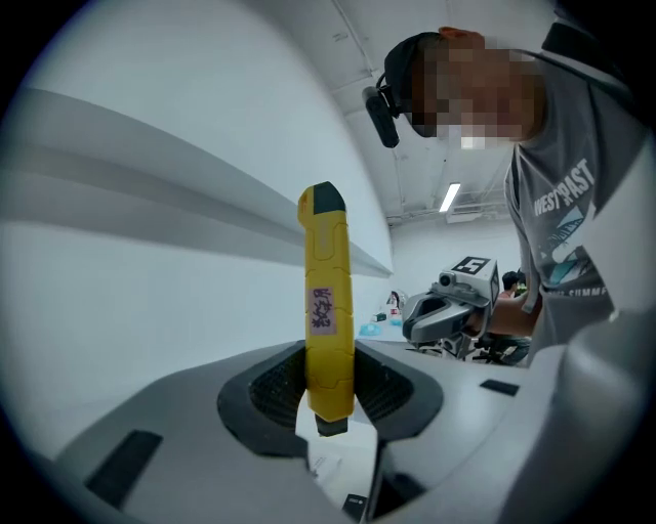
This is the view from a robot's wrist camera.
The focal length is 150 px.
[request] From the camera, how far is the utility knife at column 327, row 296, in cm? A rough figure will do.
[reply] ~10 centimeters
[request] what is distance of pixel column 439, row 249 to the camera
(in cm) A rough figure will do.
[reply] ~372 centimeters
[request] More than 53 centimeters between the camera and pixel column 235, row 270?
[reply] No
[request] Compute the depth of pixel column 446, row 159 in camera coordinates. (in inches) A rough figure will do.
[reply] ~79 inches
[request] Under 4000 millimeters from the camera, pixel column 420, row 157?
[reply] Yes
